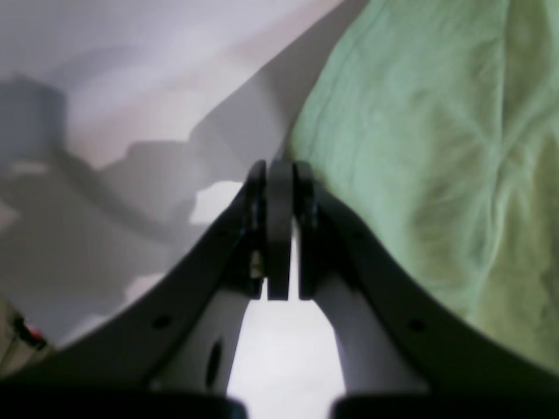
Input: ok so the spot at column 166, row 220 and the spot at column 466, row 311, which one is further away from the camera in this shot
Answer in a sentence.
Output: The spot at column 466, row 311 is the more distant one.
Input: In terms of distance from the camera, by what margin does the spot at column 449, row 274 exceed the spot at column 112, row 283, in centimetres? Answer in a sentence.
Output: The gap is 3.8 cm.
Input: Please determine how far apart the spot at column 166, row 220 and the spot at column 449, row 274 are. (Unit: centimetres) Answer in a sentence.
Output: I'd say 19.5 cm.
